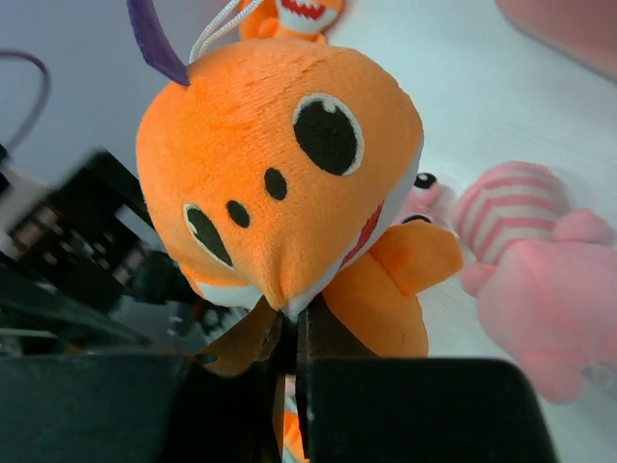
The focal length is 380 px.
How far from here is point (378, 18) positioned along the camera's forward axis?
57.4 centimetres

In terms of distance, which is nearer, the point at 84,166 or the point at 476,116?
the point at 84,166

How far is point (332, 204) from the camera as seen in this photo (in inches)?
3.99

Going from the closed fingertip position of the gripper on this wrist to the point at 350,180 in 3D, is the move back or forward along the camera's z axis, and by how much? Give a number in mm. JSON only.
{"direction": "back", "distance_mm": 46}

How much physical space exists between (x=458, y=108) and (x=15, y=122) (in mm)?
747

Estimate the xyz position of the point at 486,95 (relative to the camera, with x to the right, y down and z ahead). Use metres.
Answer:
(0.197, -0.156, 0.424)

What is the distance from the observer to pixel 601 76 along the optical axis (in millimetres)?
350

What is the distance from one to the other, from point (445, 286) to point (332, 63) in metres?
0.345

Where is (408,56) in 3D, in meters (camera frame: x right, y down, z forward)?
(0.134, -0.243, 0.517)

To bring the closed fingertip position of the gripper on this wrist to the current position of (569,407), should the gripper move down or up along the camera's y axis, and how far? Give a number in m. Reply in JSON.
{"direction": "down", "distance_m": 0.122}

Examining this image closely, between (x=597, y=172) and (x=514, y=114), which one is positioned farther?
(x=514, y=114)

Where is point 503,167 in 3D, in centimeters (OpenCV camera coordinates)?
(16.9, -5.9, 33.2)

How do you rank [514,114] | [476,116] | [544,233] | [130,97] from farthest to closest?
[130,97] > [476,116] > [514,114] > [544,233]

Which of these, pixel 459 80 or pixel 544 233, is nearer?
pixel 544 233

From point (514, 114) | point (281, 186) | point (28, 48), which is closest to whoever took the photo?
point (281, 186)

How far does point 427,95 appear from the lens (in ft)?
1.570

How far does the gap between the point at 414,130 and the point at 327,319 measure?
0.063m

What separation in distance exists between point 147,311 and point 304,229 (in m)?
0.856

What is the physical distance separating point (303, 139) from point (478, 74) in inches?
16.59

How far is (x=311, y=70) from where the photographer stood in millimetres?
102

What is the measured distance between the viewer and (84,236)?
31.1 centimetres

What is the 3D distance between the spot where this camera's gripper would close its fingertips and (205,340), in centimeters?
57.9

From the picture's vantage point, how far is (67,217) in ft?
0.989

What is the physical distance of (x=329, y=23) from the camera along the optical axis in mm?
634

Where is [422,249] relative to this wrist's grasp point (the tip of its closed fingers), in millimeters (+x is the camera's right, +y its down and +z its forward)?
(52, -13, 11)

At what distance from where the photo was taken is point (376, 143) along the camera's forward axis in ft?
0.348

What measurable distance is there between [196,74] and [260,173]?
0.036m
